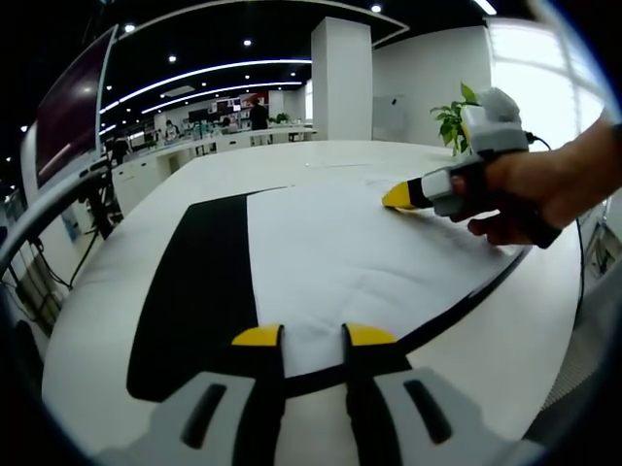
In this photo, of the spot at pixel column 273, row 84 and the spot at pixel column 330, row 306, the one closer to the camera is the spot at pixel column 330, row 306.
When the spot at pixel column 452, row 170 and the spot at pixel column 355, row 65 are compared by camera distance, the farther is the spot at pixel column 355, row 65.
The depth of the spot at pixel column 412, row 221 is 0.22 meters.
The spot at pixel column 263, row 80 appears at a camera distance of 5.10 meters.
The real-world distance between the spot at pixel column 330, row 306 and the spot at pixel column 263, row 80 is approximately 7.20 meters.
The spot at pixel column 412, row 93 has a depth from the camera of 2.39 meters.
